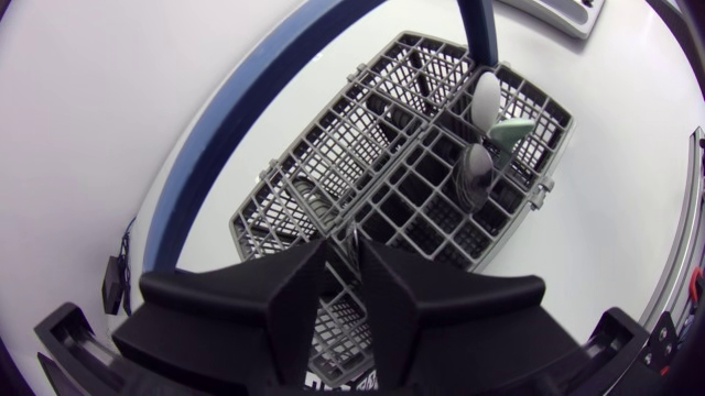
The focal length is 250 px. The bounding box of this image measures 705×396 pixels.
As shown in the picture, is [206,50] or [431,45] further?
[206,50]

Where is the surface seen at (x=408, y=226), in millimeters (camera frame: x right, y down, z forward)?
(35, 25, 128)

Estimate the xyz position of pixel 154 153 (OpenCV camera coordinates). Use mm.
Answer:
(-531, -74, 562)

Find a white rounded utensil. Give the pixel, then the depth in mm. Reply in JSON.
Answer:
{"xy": [484, 98], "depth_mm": 106}

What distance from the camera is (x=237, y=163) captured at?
15.94 inches

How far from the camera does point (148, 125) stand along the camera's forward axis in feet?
1.659

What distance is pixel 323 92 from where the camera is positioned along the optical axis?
1.200ft

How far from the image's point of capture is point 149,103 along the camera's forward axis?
47.6 cm

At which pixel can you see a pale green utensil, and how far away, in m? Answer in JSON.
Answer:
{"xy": [512, 131], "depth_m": 0.093}

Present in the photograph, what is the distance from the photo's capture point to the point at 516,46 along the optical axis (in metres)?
0.243

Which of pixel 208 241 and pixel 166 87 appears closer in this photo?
pixel 208 241

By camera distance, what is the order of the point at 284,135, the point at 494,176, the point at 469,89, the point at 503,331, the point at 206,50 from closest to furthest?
the point at 503,331
the point at 494,176
the point at 469,89
the point at 284,135
the point at 206,50

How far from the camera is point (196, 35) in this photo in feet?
1.500

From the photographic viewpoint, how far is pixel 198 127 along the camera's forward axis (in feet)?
0.203

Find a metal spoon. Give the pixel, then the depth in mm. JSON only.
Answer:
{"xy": [475, 166], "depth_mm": 99}

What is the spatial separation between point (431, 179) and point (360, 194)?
4.0cm

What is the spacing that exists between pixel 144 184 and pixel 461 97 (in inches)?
31.95

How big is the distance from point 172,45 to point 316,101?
42.4 centimetres

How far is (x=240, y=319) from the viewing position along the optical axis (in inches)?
1.46

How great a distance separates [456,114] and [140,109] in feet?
2.251
